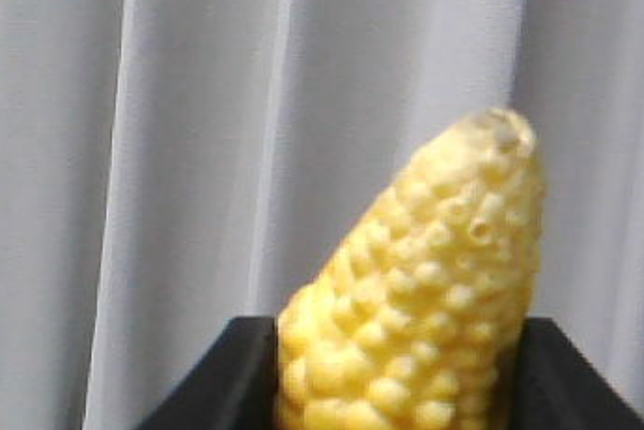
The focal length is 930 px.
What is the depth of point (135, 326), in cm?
74.1
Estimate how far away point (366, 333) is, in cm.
9.6
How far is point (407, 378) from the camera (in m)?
0.094
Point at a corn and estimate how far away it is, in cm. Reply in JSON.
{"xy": [398, 343], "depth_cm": 9.4}
